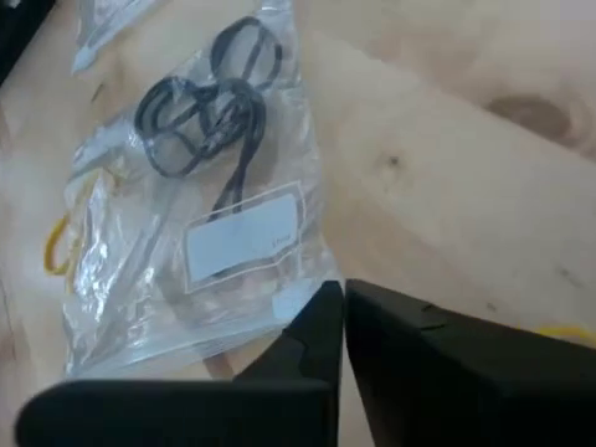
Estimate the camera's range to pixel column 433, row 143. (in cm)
The estimated depth of pixel column 433, row 143 from the camera is 13.0 cm.
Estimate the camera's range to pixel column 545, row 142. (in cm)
The estimated depth of pixel column 545, row 142 from the camera is 11.2 cm.
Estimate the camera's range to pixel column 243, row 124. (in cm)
The estimated depth of pixel column 243, row 124 from the camera is 18.1 cm.
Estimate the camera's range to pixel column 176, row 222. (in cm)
The estimated depth of pixel column 176, row 222 from the camera is 18.6 cm.
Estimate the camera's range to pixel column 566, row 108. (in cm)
The estimated depth of pixel column 566, row 108 from the camera is 11.1 cm.
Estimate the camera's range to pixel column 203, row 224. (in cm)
The estimated depth of pixel column 203, row 224 from the camera is 17.6 cm.
